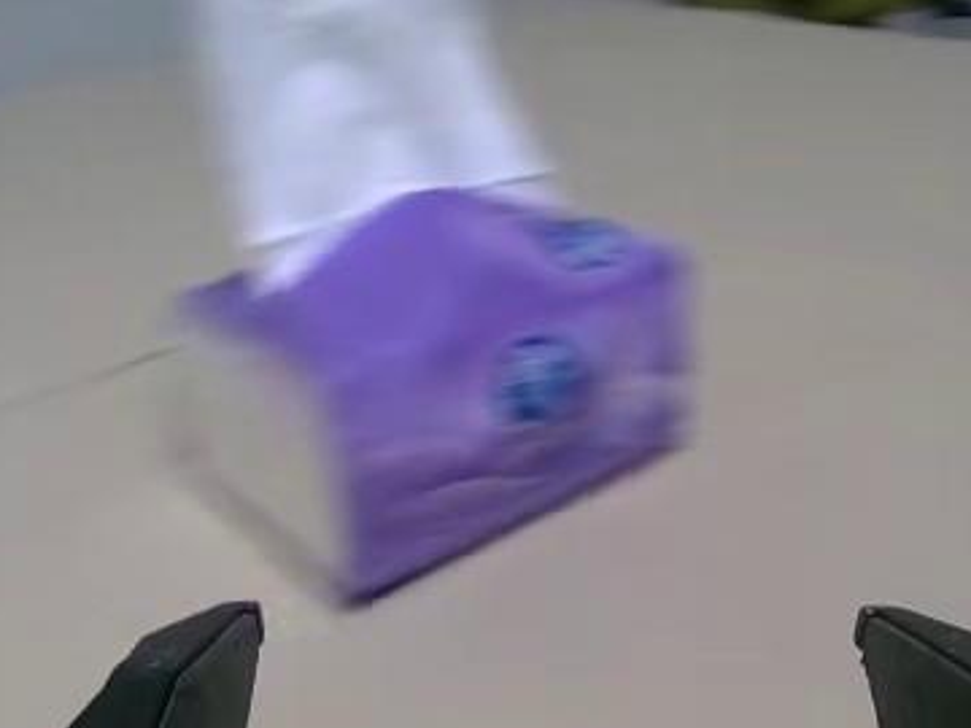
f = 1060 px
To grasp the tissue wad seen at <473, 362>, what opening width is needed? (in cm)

8.6 centimeters

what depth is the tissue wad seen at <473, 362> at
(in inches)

9.9 inches

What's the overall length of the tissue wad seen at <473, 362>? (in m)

0.144 meters

